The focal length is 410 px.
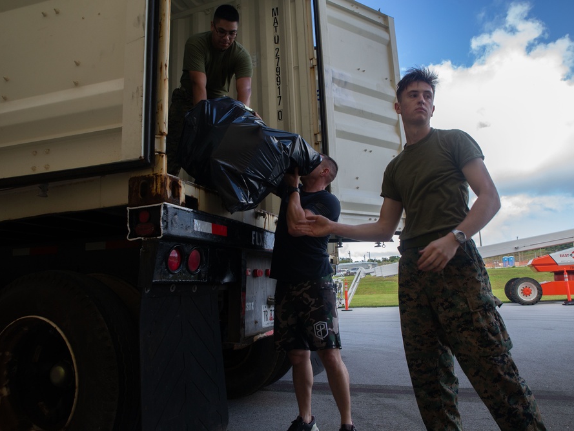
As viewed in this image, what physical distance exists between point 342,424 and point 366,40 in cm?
369

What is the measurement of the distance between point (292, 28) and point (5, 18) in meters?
2.20

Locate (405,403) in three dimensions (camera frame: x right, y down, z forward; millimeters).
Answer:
(839, 1333, 2893)

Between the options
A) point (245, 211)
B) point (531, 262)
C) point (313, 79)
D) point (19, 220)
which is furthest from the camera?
point (531, 262)

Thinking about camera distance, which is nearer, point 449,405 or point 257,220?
point 449,405

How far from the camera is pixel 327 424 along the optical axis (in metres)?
2.55

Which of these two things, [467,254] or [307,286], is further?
[307,286]

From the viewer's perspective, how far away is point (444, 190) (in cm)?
175

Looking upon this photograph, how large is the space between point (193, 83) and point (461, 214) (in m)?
1.92

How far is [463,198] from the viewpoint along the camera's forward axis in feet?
5.69

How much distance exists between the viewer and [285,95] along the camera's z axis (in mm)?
3546

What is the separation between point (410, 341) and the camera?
1776mm

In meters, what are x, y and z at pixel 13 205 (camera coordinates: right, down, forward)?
(-1.31, -0.05, 1.98)

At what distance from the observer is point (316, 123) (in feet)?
11.3

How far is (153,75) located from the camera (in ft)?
5.84

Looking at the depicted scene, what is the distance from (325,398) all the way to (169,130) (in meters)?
2.29

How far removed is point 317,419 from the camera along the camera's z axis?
2.65 metres

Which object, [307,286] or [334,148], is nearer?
[307,286]

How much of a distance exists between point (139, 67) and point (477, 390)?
1.89 metres

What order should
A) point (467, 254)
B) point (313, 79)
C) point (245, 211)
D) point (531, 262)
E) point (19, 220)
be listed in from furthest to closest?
point (531, 262) > point (313, 79) > point (245, 211) > point (19, 220) > point (467, 254)

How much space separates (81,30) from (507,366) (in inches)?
91.0

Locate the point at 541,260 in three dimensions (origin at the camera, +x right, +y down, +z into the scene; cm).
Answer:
(685, 120, 1090)

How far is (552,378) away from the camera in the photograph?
339 cm
